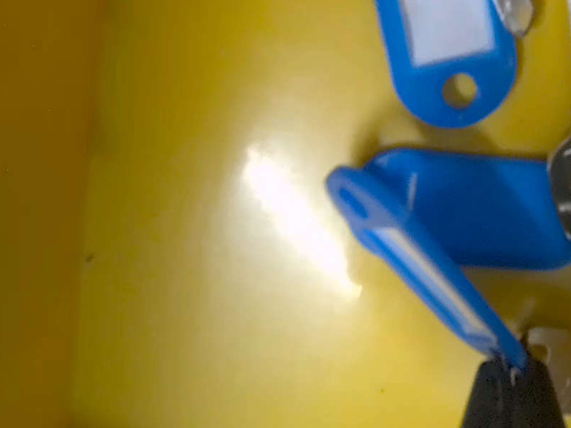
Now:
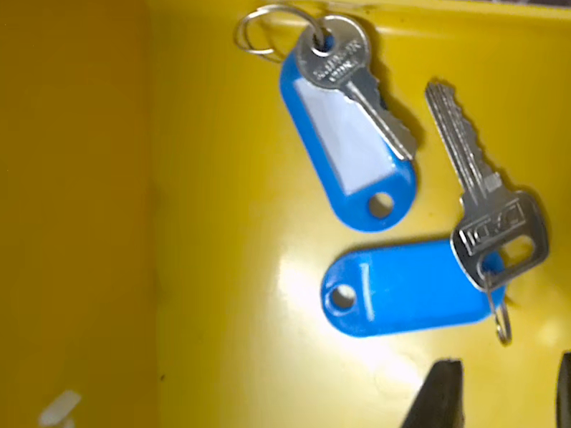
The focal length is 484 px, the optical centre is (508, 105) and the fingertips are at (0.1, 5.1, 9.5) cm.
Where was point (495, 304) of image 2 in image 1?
out of view
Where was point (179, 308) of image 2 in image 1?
[124, 168]
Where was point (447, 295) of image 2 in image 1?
[521, 232]
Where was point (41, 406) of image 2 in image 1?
out of view
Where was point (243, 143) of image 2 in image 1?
out of view
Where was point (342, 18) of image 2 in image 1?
out of view
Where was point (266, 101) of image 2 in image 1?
out of view
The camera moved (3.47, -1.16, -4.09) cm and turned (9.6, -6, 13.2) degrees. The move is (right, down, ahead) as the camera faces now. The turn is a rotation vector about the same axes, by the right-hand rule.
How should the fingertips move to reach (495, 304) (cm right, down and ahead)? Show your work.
In image 1: out of view, so can't triangulate
Depth ≈ 13.2 cm
Right of the camera ≈ -0.3 cm
Down from the camera ≈ 5.1 cm
Offset = (right, down, depth) − fingertips = (-0.3, 5.1, 13.2) − (0.1, 5.1, 9.5) = (-0.4, 0.0, 3.7) cm
Is that point where the fingertips would close? no
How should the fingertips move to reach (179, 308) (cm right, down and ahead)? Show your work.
In image 1: (124, 168)
Lens distortion: small
With the camera's turn undone = (124, 168) rotated by (-9.6, 6, -13.2) degrees = (216, 325)
Parallax in x = 216 − 179 = 37 px
Pixels from centre = 216 − 508 = -292 px
Depth = (focal length × move right − pixels from centre × move ahead) ÷ parallax = (484 × 3.47 − (-292) × (-4.09)) ÷ 37 = (1679.48 − 1194.28) ÷ 37 = 485.2 ÷ 37 = 13.1 cm
Right of the camera ≈ -8.9 cm
Down from the camera ≈ 5.2 cm
Offset = (right, down, depth) − fingertips = (-8.9, 5.2, 13.1) − (0.1, 5.1, 9.5) = (-9.0, 0.1, 3.6) cm
Is that point where the fingertips would close? no
